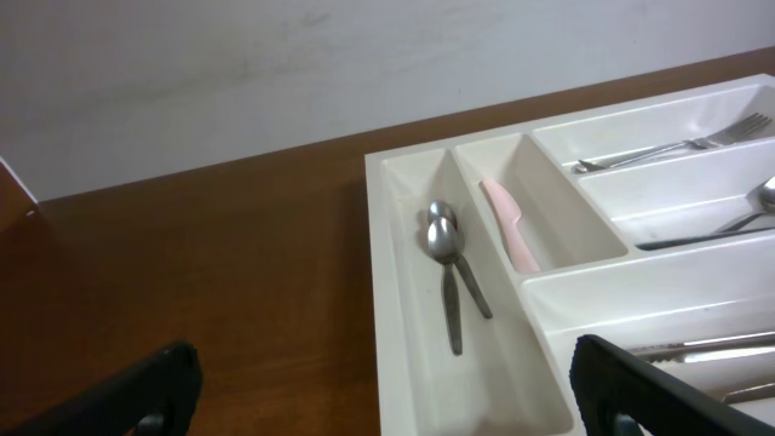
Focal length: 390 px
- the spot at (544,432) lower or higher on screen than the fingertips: lower
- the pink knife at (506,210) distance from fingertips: 32 cm
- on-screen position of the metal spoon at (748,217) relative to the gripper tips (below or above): above
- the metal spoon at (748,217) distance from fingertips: 37 cm
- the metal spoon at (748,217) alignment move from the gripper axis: right by 30 cm, then down by 7 cm
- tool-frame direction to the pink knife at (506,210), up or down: down
